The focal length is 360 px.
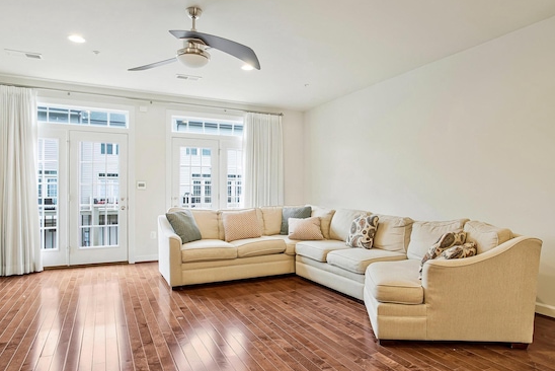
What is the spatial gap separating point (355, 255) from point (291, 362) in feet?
5.55

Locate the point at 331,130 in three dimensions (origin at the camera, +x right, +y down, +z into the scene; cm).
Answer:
(99, -100, 649)

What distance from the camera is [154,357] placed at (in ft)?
8.28

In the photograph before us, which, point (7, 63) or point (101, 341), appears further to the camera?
point (7, 63)

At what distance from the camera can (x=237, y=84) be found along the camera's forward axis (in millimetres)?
5527

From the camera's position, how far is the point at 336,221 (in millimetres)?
5131

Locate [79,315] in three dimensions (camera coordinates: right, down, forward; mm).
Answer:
(-1866, 1231, 3388)

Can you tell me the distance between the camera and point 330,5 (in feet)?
10.3

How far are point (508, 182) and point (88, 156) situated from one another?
5.74 meters

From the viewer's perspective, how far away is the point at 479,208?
391 centimetres

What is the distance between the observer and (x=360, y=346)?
2680 mm

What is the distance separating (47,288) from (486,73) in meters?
5.65

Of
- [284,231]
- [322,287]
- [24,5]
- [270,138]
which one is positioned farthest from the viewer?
[270,138]

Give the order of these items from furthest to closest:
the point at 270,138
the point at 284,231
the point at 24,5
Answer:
the point at 270,138
the point at 284,231
the point at 24,5

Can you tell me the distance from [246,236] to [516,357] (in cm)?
342

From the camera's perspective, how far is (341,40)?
385 centimetres

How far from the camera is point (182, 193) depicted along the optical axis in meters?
6.33

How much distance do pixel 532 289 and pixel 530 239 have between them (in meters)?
0.37

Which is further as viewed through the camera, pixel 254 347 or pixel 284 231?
pixel 284 231

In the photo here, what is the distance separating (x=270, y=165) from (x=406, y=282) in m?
4.43

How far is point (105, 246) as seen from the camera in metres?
5.78

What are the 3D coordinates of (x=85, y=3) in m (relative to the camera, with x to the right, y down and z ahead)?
(-1.64, -1.55, 3.16)

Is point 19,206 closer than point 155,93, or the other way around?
point 19,206
